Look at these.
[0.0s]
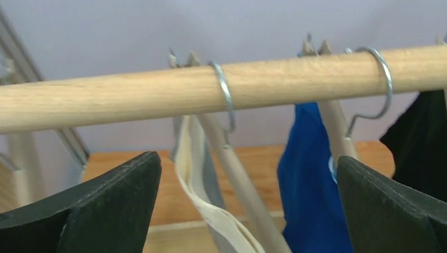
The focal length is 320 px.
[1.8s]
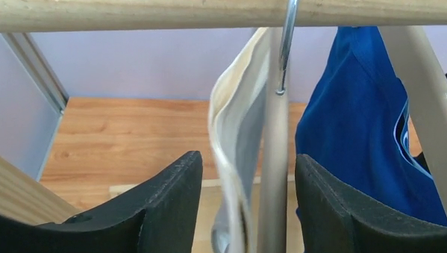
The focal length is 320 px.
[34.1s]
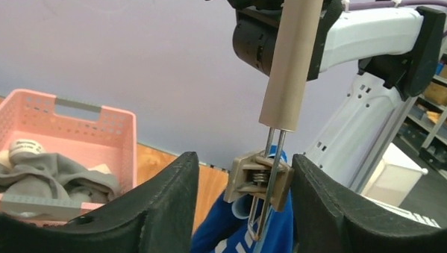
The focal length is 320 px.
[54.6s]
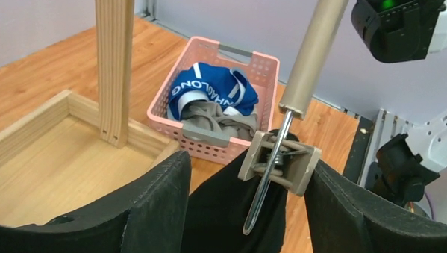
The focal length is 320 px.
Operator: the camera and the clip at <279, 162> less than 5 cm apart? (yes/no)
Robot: No.
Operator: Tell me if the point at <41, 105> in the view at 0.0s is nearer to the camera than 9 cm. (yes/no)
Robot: No.
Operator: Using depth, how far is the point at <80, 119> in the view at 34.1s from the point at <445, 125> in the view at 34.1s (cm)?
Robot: 512.7 cm.
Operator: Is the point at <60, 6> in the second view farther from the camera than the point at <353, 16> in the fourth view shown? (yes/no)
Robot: No.
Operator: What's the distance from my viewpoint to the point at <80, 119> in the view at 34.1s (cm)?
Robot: 63.2 cm.
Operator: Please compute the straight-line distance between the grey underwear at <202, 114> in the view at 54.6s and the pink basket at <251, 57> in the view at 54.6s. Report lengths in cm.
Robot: 22.2 cm.
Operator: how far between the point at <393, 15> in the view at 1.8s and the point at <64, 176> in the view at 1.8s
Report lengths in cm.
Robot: 69.0 cm.
